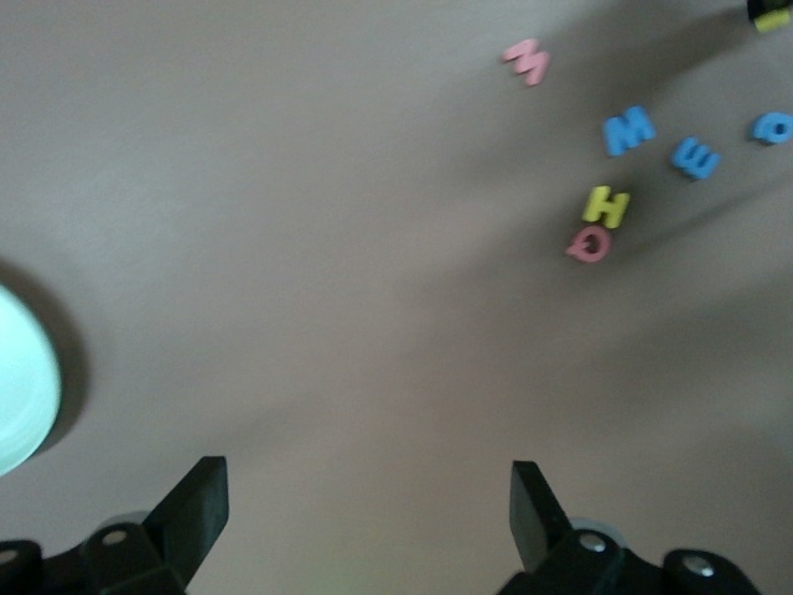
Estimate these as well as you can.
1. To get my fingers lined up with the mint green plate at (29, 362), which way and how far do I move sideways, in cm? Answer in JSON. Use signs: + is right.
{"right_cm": -30.1}
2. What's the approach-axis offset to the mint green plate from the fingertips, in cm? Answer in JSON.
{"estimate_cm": 23.3}
